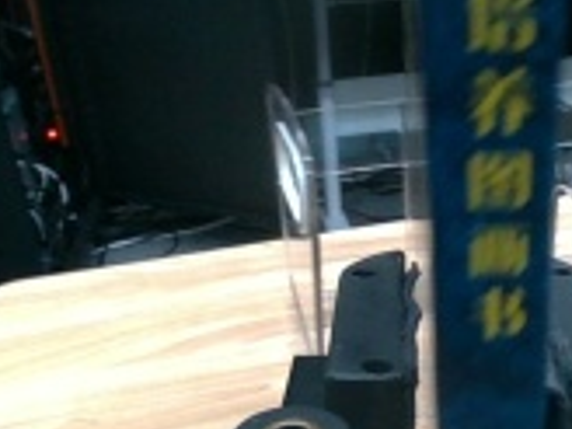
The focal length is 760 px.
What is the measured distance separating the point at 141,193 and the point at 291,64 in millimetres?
518

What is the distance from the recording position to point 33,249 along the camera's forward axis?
1.564 m

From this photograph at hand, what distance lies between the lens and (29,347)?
1.577 ft

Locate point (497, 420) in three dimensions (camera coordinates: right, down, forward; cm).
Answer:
(1.8, 1.8, 6.2)

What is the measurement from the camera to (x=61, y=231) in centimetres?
181.3

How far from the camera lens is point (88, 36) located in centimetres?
194.1

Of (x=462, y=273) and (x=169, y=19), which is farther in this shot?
(x=169, y=19)

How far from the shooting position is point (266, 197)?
1.822m

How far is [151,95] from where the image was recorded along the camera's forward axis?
190.1 cm

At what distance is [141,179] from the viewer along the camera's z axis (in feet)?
6.682

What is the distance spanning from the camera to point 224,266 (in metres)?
0.552

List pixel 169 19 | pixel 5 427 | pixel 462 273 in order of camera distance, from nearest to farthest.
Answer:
pixel 462 273
pixel 5 427
pixel 169 19

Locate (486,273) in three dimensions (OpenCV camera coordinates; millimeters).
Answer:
(16, 5, 59)

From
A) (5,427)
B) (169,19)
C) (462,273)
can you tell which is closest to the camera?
(462,273)

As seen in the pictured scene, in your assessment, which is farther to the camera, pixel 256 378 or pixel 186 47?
pixel 186 47

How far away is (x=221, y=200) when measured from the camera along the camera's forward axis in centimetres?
190.7

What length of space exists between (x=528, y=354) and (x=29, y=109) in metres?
1.994

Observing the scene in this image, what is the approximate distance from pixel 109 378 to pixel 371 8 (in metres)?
1.685

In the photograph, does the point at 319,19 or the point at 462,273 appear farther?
the point at 319,19

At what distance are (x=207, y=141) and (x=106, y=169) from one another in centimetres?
37.1

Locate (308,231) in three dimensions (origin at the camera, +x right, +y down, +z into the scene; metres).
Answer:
(0.011, 0.008, 0.344)

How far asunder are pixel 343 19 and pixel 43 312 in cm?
159.1

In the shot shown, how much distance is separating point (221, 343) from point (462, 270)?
0.413m
